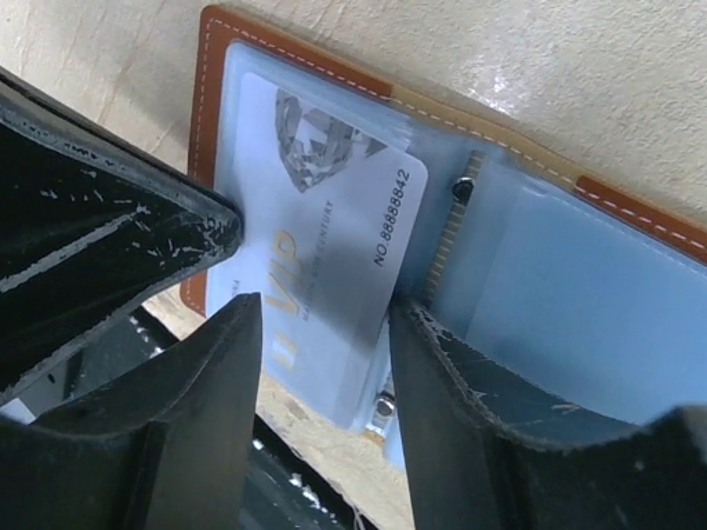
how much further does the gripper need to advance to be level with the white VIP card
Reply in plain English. Projected onto the approach axis, the distance from the fingertips to the white VIP card comes to 1.7 centimetres.
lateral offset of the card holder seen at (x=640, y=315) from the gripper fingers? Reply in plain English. The horizontal offset in the image from the tool tip to the card holder seen at (x=640, y=315) is 6.0 centimetres to the right.
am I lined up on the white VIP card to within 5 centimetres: yep
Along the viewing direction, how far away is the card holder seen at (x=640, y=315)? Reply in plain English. The image puts the card holder seen at (x=640, y=315) at a depth of 11.2 centimetres.
